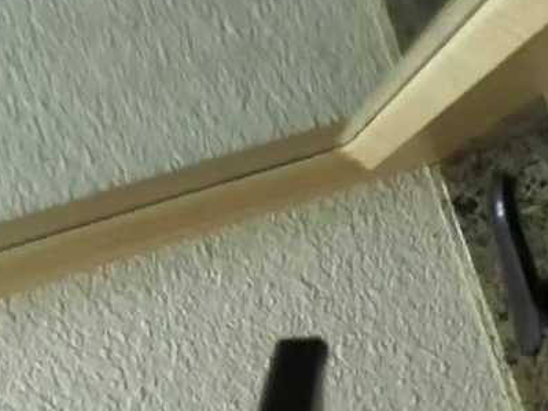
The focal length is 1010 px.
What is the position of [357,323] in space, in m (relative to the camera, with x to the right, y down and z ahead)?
(0.048, 0.068, 0.573)

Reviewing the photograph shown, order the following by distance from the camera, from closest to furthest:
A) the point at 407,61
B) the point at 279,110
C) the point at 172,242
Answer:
the point at 407,61 < the point at 172,242 < the point at 279,110

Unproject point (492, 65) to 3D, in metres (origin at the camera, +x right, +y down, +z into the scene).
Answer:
(0.067, -0.043, 0.304)

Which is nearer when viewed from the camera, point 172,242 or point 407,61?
point 407,61

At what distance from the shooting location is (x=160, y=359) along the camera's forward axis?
56.2cm

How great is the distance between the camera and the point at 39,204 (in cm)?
56.7

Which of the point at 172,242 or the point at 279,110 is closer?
the point at 172,242

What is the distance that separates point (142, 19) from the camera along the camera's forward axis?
1.917 ft

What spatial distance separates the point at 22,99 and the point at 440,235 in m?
0.241

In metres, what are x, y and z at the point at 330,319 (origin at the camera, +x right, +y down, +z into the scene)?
(0.032, 0.065, 0.572)

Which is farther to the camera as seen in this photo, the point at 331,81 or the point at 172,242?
the point at 331,81

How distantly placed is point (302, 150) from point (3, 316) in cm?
19.7

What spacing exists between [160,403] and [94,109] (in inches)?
6.49

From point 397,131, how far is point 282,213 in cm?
17.6

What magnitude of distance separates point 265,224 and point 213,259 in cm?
3.5

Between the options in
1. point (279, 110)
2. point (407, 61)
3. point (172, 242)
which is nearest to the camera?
point (407, 61)

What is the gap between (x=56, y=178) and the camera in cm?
56.8

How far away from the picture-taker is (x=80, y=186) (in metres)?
0.570

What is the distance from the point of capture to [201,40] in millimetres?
587

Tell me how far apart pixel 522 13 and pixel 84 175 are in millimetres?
351

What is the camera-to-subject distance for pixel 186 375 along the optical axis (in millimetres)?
562

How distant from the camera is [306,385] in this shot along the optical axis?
0.136 m

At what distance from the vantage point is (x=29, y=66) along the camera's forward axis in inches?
22.57
